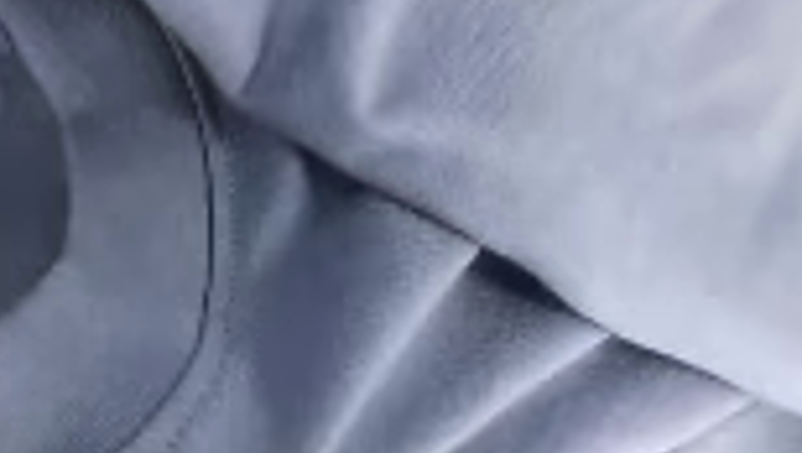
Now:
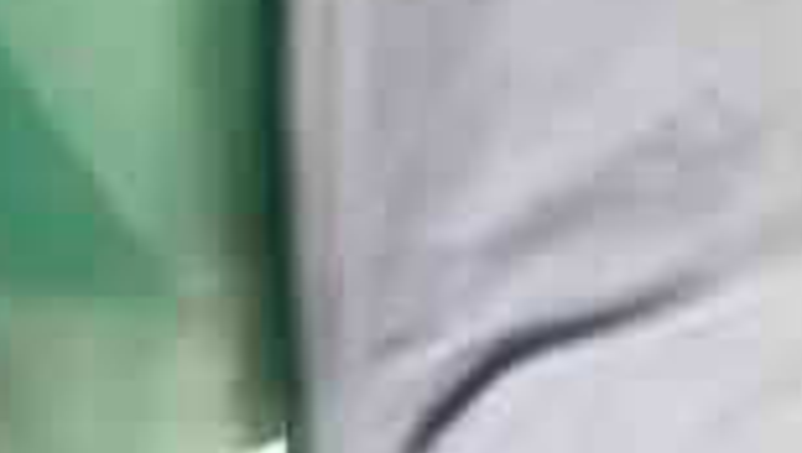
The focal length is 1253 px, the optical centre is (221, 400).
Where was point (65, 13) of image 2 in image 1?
out of view
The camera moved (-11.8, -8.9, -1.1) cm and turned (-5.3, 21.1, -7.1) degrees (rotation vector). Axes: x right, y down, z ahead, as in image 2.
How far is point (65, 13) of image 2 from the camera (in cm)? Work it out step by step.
In image 1: out of view, so can't triangulate
Depth ≈ 13.8 cm
